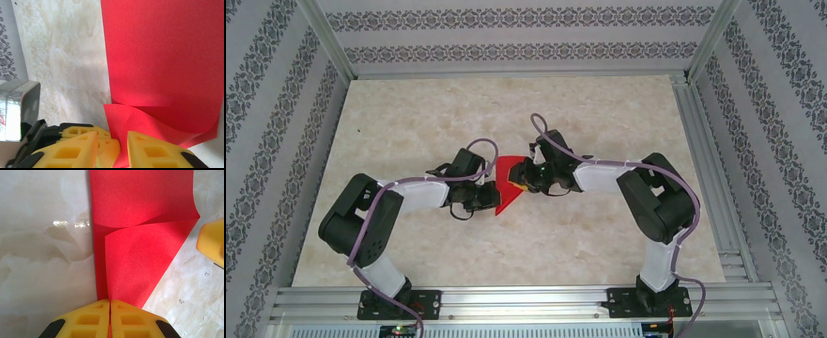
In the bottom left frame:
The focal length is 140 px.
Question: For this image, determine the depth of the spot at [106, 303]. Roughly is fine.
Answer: about 8 centimeters

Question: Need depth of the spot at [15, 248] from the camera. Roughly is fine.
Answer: about 6 centimeters

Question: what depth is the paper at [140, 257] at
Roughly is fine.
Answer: about 10 centimeters

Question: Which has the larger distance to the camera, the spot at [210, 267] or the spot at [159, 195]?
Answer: the spot at [210, 267]

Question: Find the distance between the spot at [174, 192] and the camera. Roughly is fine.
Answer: about 11 centimeters

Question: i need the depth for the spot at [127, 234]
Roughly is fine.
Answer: about 9 centimeters

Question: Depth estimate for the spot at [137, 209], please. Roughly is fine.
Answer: about 9 centimeters

